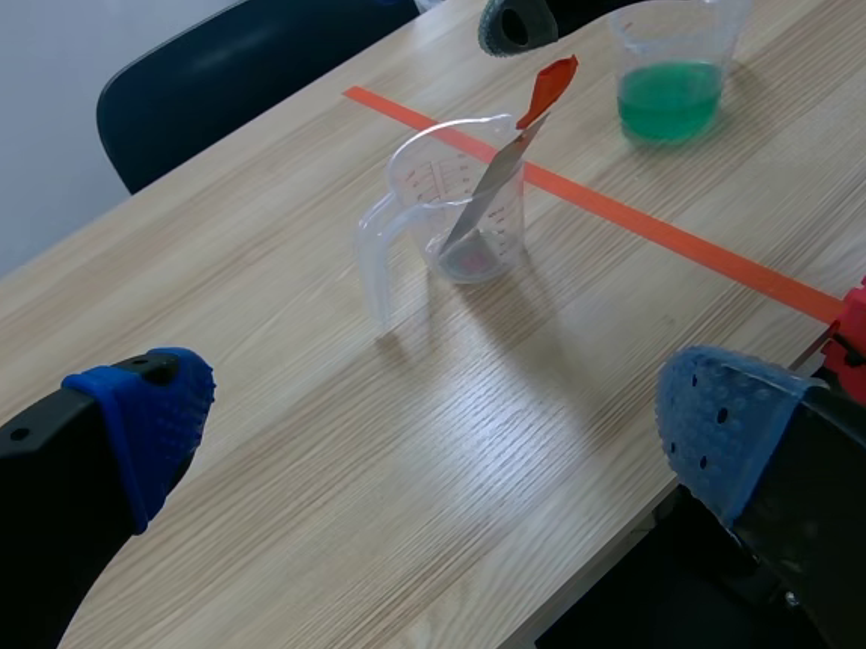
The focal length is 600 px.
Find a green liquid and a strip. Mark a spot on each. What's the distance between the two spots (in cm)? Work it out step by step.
Green liquid: at (666, 100), depth ~ 44.5 cm
Strip: at (767, 281), depth ~ 36.3 cm
Gap across the image ~ 14.9 cm
Depth gap = 44.5 - 36.3 = 8.2 cm
Distance = sqrt(gap across the image**2 + depth gap**2) = sqrt(14.9**2 + 8.2**2) = 17.0 cm
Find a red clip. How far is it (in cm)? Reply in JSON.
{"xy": [844, 352], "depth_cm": 32.2}
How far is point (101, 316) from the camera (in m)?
0.528
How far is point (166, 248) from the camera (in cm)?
56.9
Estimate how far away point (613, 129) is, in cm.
49.7
